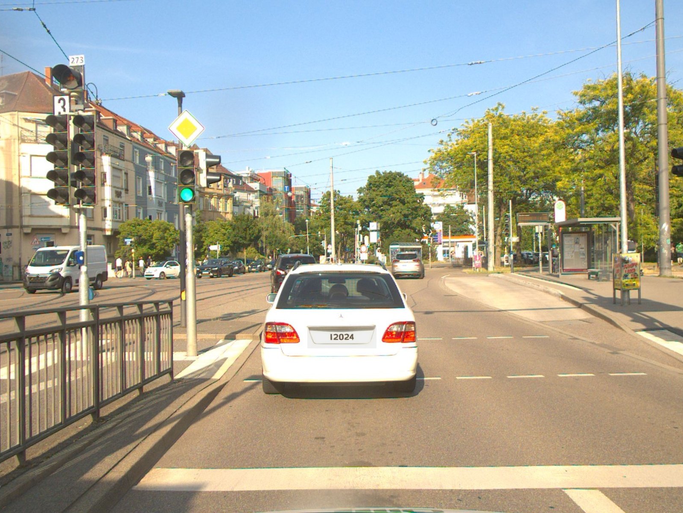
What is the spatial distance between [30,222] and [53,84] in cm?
5557

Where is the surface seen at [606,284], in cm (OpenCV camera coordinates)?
(956, 98, 2469)

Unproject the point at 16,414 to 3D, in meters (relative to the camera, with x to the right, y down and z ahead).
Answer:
(-2.06, 0.95, 4.41)

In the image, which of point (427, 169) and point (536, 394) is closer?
point (536, 394)

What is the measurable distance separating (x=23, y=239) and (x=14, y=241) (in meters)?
0.74

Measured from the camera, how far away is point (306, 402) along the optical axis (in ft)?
22.6

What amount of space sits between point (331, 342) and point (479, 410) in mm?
1661

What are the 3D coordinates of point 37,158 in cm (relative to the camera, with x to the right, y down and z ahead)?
(-2712, -835, 6192)

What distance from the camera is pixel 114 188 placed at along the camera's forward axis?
70291 mm

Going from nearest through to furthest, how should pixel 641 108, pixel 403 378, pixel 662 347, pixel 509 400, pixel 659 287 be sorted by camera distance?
1. pixel 403 378
2. pixel 509 400
3. pixel 662 347
4. pixel 659 287
5. pixel 641 108

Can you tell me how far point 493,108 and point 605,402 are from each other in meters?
55.2

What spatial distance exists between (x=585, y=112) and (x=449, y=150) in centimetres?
1700

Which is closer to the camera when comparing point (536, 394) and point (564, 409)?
point (564, 409)

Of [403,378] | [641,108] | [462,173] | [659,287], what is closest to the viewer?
[403,378]

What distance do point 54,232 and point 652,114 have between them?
50670 millimetres

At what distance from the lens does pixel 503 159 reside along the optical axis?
55.9m

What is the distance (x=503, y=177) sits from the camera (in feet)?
186

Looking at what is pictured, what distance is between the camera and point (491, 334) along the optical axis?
1352 centimetres

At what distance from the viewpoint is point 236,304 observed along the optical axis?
22.6 metres

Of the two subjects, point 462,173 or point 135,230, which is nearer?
point 462,173

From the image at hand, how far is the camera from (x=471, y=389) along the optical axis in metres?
8.18

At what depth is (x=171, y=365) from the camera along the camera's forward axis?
8672mm

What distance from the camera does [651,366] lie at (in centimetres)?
968
